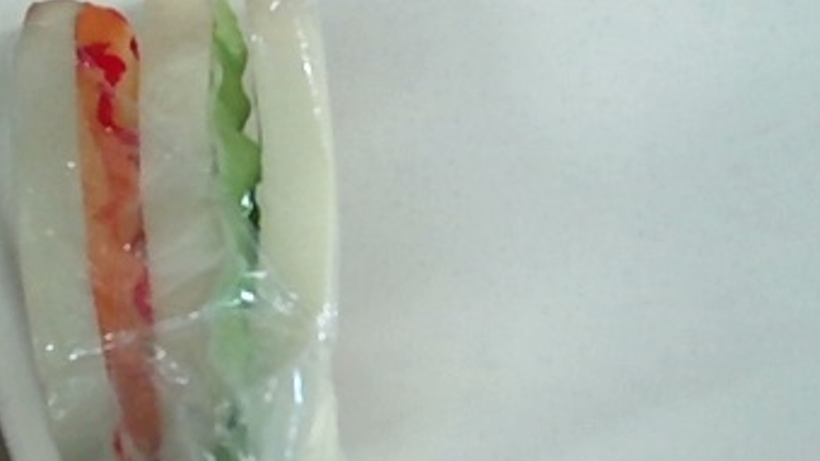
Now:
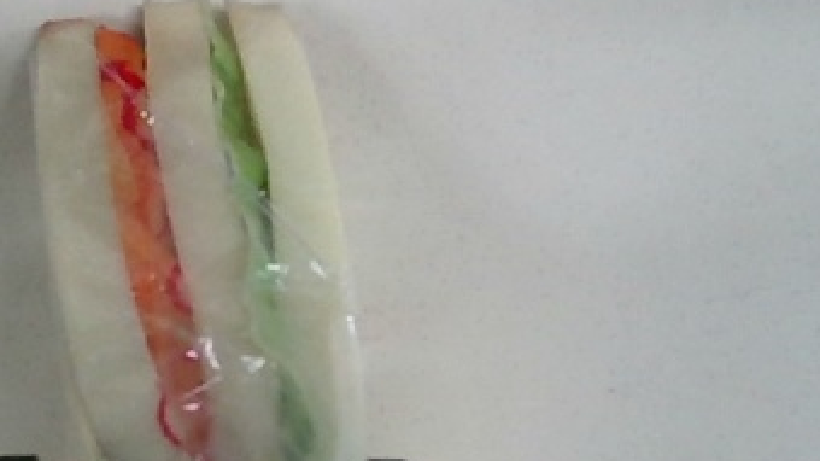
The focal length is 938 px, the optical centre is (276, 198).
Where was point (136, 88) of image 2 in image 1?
moved
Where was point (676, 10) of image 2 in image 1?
out of view
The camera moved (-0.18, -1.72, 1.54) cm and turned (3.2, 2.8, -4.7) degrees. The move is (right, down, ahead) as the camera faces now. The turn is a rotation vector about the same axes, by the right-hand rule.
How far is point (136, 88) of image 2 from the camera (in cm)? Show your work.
Match in image 1: it moved, so can't triangulate
Depth: about 15.2 cm
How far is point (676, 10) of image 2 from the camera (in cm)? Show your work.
Match in image 1: out of view, so can't triangulate
Depth: about 20.0 cm
